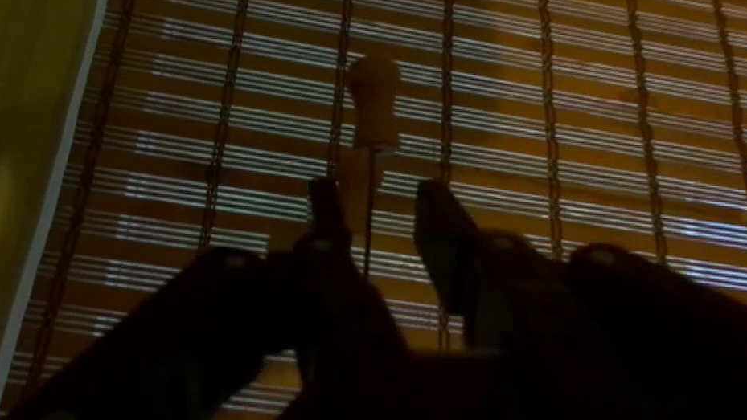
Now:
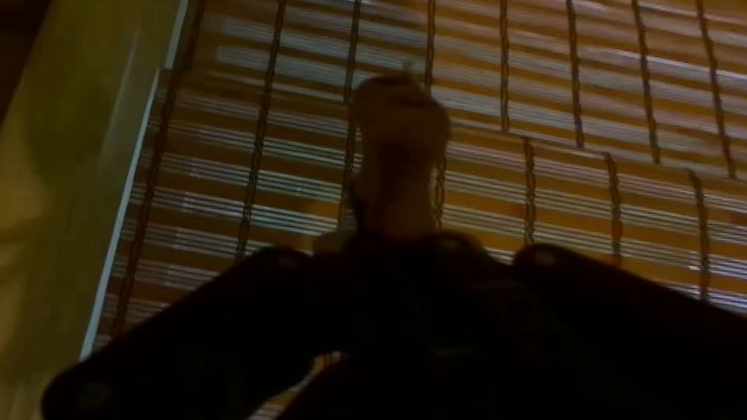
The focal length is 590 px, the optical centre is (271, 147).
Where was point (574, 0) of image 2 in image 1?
out of view
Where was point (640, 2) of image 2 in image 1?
out of view
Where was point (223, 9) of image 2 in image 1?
out of view
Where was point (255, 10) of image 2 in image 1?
out of view
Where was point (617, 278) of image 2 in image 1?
on the gripper
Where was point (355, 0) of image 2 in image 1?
out of view
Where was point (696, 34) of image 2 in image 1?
out of view
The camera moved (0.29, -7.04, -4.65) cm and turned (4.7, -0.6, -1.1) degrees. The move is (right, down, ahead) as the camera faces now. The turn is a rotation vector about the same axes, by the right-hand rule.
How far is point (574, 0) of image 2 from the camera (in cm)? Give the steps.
Match in image 1: out of view, so can't triangulate
Estimated depth: about 43.4 cm
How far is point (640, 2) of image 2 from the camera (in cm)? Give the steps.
Match in image 1: out of view, so can't triangulate
Estimated depth: about 44.1 cm
